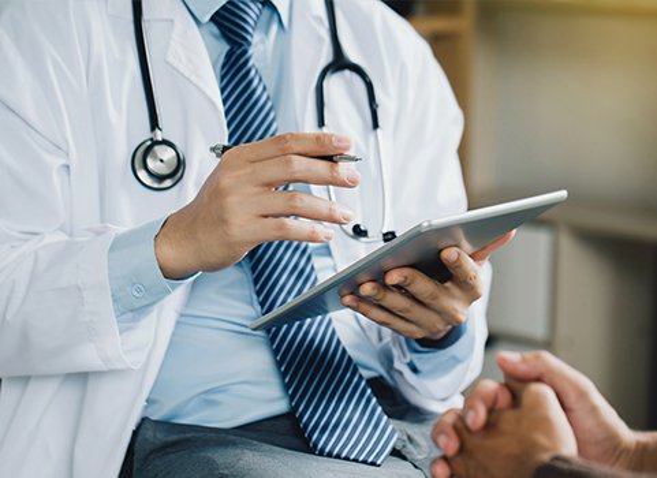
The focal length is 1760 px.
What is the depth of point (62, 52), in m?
1.531
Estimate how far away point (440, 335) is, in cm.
157.5
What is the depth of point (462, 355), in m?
1.617
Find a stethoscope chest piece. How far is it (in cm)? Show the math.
Pixel: (157, 164)
Edge pixels: (135, 149), (179, 179)
Apparent span = sqrt((179 - 135)^2 + (179 - 149)^2) = 53 px
True span ≈ 4.6 cm
Depth = focal length * true span / apparent span = 1760 * 4.6 / 53 = 152.8 cm
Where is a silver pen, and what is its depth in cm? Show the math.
Pixel: (331, 157)
Edge pixels: (211, 149), (361, 160)
Apparent span = sqrt((361 - 211)^2 + (160 - 149)^2) = 150 px
True span ≈ 12.3 cm
Depth = focal length * true span / apparent span = 1760 * 12.3 / 150 = 144.3 cm
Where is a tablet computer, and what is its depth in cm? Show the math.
Pixel: (413, 253)
Edge pixels: (252, 324), (563, 190)
Apparent span = sqrt((563 - 252)^2 + (324 - 190)^2) = 339 px
True span ≈ 26.8 cm
Depth = focal length * true span / apparent span = 1760 * 26.8 / 339 = 139.1 cm
